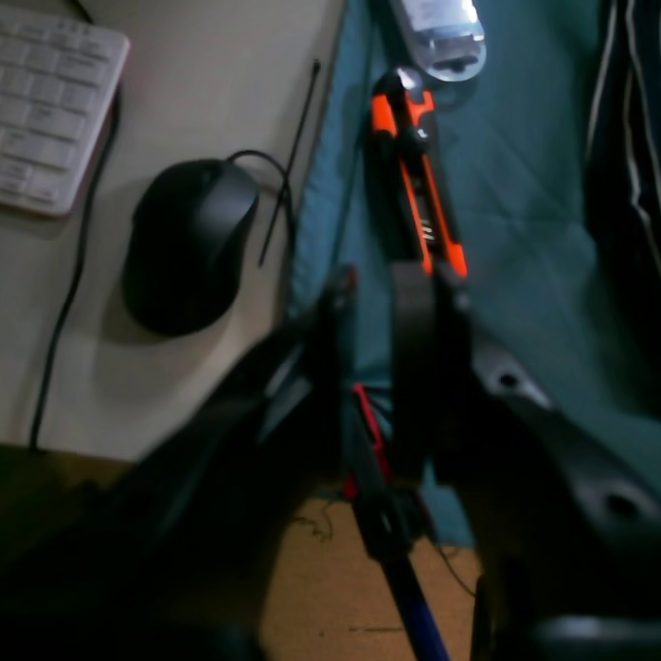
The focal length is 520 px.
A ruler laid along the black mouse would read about 4.1 inches.
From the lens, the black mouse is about 10.7 inches away.
